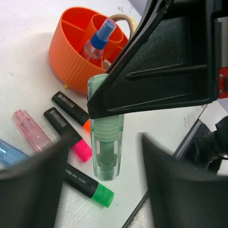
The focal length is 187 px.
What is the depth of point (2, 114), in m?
0.273
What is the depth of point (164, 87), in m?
0.122
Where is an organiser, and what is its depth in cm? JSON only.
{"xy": [73, 51], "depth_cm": 28.6}
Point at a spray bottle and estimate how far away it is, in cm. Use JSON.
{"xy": [100, 38], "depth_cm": 26.2}
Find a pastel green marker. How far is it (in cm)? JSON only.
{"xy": [107, 137], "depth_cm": 14.1}
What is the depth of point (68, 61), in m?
0.301
